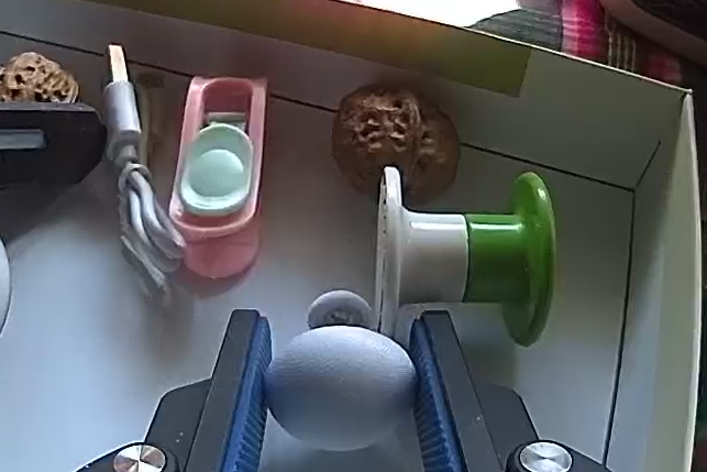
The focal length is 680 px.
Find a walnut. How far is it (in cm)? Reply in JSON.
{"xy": [383, 125], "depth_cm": 14.0}
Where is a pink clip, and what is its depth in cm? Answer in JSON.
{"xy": [212, 205], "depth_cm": 12.8}
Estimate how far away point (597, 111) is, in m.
0.144
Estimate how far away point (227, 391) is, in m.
0.094
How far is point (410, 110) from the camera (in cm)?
14.1
